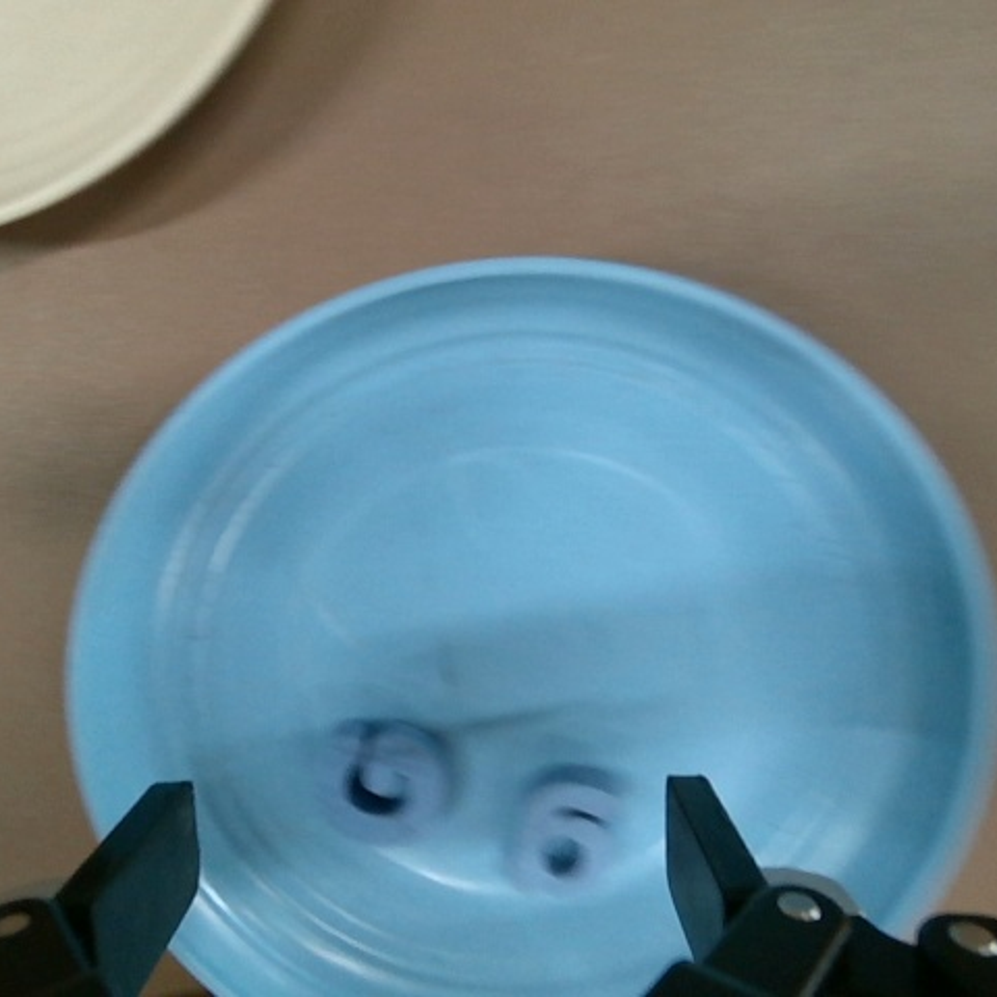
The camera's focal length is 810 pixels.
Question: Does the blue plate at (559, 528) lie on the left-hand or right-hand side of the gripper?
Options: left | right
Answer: right

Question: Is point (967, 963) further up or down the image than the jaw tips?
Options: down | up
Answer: down

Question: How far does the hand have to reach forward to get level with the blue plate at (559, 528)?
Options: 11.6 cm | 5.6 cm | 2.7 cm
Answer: 2.7 cm

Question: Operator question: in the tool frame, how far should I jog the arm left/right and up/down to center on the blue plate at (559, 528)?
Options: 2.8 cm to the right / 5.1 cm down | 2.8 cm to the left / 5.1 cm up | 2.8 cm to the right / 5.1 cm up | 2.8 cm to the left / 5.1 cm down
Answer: 2.8 cm to the right / 5.1 cm up

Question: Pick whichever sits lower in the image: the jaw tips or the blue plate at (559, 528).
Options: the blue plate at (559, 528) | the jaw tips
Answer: the jaw tips

